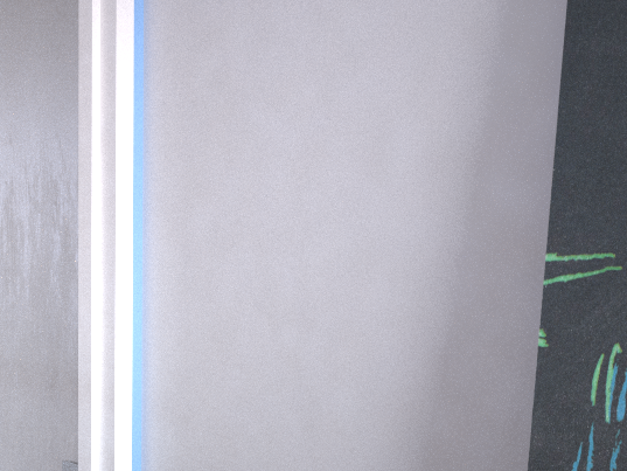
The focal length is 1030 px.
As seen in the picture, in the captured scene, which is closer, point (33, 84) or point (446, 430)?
point (446, 430)

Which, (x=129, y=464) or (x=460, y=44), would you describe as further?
(x=129, y=464)

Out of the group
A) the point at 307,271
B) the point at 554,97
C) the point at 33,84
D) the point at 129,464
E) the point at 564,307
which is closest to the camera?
the point at 564,307

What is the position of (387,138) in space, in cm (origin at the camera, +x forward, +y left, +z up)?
(212, -15, 19)

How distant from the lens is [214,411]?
2.50 m

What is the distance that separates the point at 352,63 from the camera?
85.9 inches

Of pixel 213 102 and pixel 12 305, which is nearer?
pixel 213 102

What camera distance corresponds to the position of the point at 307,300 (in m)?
2.27

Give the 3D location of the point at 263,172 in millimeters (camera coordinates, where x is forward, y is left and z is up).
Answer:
(2374, 116, 144)

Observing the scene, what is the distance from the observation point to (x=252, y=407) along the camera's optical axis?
240 cm

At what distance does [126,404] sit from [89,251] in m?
0.41

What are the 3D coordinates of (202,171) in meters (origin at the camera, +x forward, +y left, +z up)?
(2.53, 0.27, 0.16)

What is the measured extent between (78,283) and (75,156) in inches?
13.4

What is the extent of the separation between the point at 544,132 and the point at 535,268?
9.4 inches

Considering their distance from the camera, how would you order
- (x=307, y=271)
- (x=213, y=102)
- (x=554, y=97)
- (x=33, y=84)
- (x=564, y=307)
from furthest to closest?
(x=33, y=84) → (x=213, y=102) → (x=307, y=271) → (x=554, y=97) → (x=564, y=307)

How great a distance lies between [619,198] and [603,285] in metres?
0.14

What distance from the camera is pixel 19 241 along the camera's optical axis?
290 centimetres

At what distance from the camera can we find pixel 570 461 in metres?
1.63

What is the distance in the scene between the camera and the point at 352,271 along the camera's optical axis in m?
2.18

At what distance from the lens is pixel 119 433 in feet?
8.68

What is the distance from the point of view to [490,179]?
1.94m

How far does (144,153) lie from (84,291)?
0.39m

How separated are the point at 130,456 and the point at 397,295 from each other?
0.98 meters
